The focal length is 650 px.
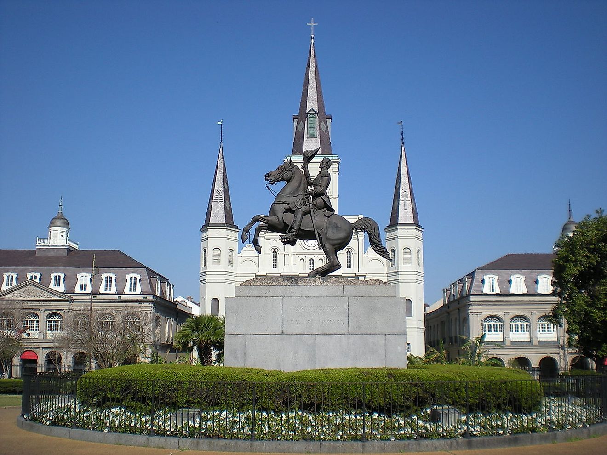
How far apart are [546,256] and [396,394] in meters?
64.9

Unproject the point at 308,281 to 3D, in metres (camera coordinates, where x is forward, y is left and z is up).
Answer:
(14.99, -0.12, -1.24)

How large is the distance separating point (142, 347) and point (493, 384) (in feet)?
144

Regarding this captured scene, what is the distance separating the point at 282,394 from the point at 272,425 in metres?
0.61

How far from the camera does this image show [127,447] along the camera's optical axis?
36.7 feet

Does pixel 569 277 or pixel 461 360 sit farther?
pixel 569 277

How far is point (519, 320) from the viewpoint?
221ft

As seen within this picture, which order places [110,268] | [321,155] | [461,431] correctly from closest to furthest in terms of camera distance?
1. [461,431]
2. [110,268]
3. [321,155]

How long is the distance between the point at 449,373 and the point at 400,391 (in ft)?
5.82

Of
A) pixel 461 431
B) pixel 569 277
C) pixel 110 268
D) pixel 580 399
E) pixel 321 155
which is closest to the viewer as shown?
pixel 461 431

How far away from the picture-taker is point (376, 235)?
53.4 feet

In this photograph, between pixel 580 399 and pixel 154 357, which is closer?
pixel 580 399

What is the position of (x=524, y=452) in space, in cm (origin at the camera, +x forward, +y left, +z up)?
(1102, -376, -383)

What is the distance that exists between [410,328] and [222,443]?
61105 mm

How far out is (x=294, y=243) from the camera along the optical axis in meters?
16.2

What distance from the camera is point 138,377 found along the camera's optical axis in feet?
42.6

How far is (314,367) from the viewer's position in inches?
563

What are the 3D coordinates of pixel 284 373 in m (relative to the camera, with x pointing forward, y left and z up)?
(12.94, 0.38, -2.93)

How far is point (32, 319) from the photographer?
6362cm

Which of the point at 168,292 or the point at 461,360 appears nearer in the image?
the point at 461,360

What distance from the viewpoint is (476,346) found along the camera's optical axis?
32.1 metres

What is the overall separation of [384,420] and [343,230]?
5.50m

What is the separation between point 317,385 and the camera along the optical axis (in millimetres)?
11797
